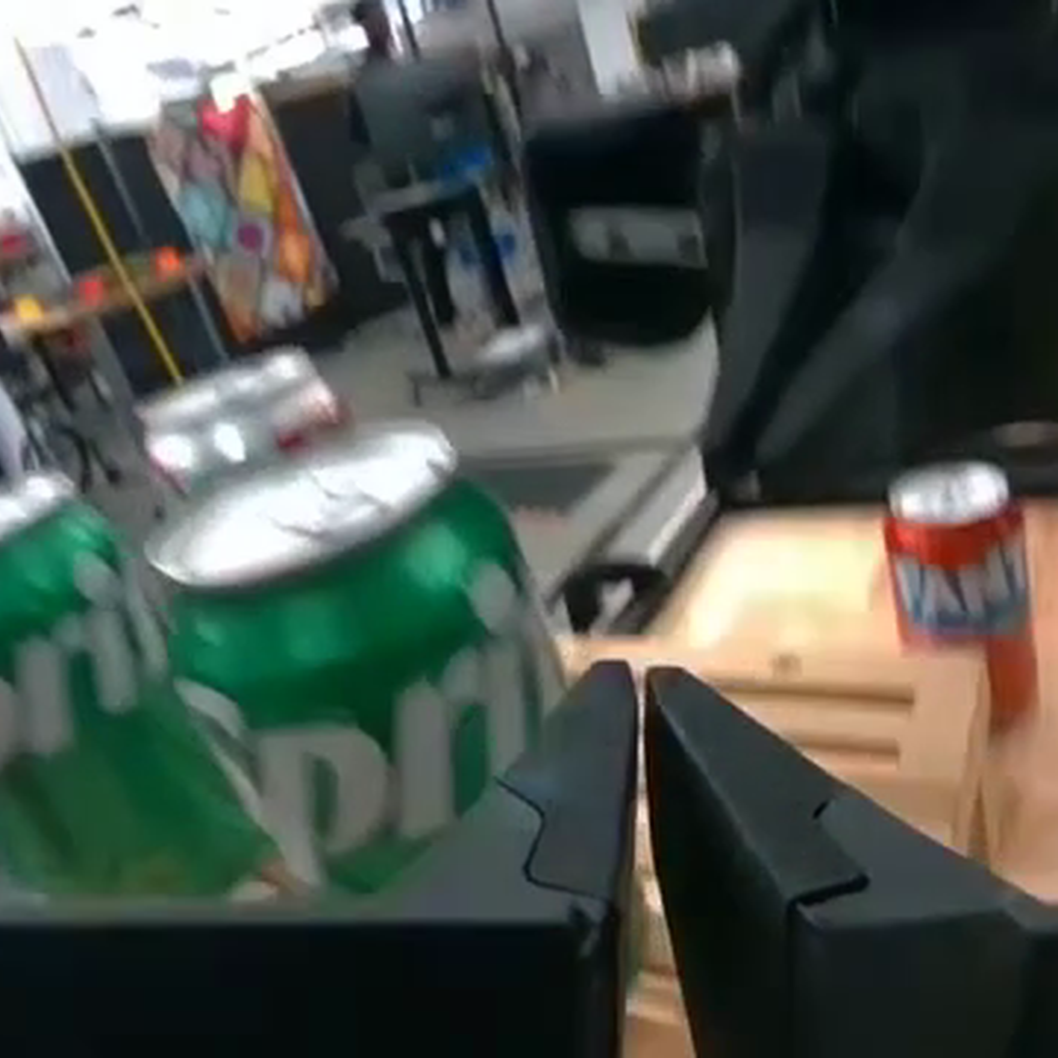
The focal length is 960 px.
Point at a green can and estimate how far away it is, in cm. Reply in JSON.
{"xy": [362, 656], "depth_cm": 14.8}
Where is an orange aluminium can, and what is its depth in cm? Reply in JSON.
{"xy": [950, 524], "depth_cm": 44.0}
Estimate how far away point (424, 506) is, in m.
0.16
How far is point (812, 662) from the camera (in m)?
0.29
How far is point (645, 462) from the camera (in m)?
3.23
